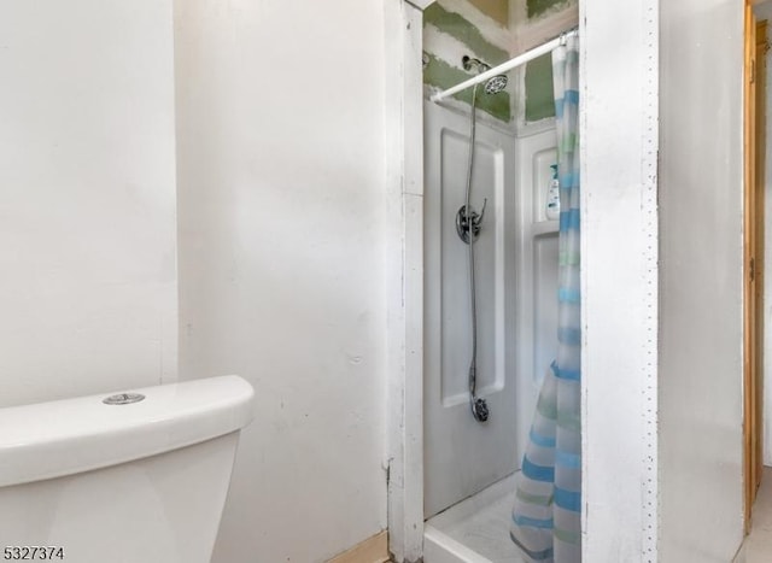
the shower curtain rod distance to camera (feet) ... 5.7
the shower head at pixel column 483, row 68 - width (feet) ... 0.4
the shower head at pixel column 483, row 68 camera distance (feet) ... 7.7
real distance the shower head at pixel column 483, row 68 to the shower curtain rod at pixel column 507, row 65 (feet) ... 2.3
